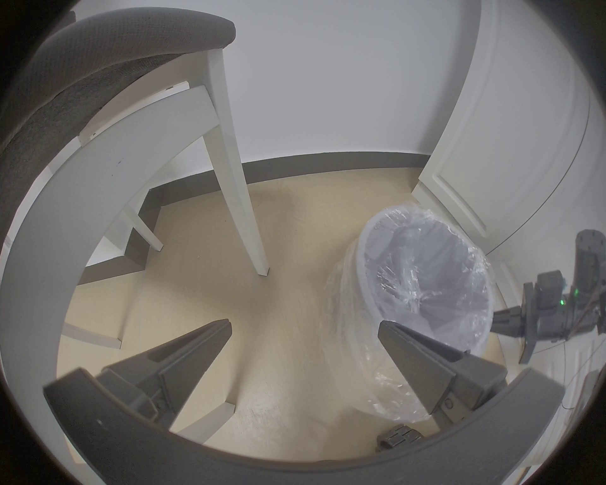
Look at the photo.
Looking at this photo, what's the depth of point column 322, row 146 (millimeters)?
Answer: 574 millimeters
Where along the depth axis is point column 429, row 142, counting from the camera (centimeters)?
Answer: 65.3 centimeters
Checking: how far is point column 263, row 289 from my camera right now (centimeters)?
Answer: 38.9 centimeters
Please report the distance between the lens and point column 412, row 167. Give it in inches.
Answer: 31.1 inches
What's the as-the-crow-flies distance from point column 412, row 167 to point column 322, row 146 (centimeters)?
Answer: 61.2 centimeters
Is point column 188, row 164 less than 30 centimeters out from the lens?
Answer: no
